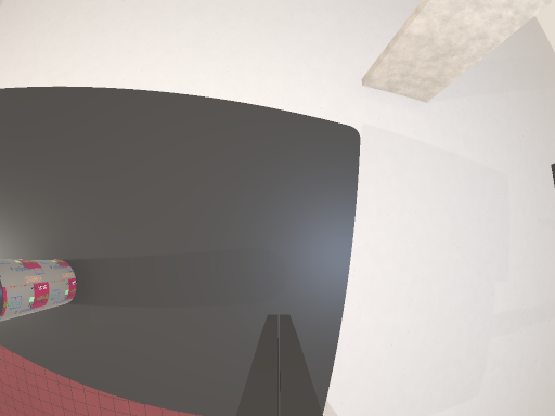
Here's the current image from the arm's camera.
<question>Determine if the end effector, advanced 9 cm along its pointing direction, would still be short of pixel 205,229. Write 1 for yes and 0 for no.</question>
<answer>1</answer>
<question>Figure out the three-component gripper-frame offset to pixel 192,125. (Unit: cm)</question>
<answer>left 10.1, up 11.8, forward 20.3</answer>
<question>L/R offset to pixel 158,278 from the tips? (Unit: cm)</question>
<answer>left 12.9</answer>
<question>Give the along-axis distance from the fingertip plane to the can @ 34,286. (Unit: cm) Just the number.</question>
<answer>3.7</answer>
